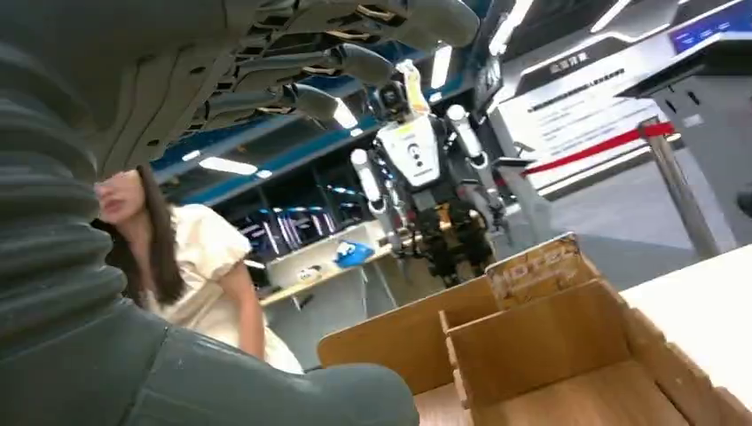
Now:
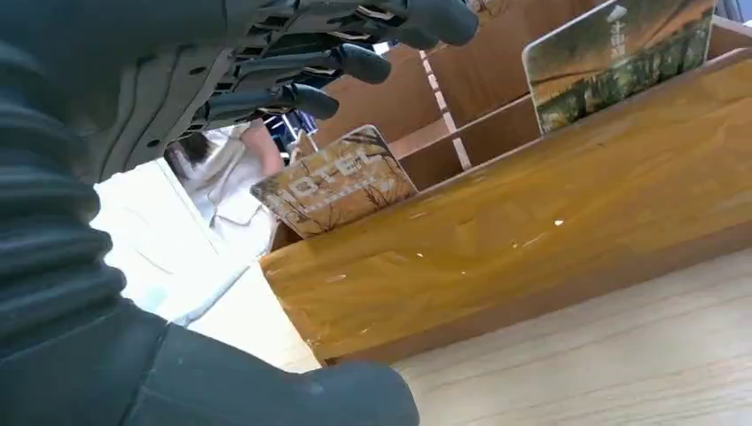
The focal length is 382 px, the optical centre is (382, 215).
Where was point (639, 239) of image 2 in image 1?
out of view
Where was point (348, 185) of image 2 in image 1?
out of view
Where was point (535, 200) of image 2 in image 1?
out of view
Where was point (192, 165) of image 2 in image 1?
[164, 307]
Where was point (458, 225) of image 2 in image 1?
out of view
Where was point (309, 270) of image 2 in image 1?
out of view
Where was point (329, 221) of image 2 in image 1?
out of view
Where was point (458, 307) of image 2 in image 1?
out of view
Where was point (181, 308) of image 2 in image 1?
out of view
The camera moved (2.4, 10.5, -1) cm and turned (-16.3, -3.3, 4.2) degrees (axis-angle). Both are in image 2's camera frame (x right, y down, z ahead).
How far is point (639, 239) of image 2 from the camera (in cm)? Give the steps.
Match in image 1: out of view, so can't triangulate
Depth ≈ 14.2 cm
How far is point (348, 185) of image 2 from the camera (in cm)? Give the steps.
Match in image 1: out of view, so can't triangulate
Depth ≈ 14.9 cm
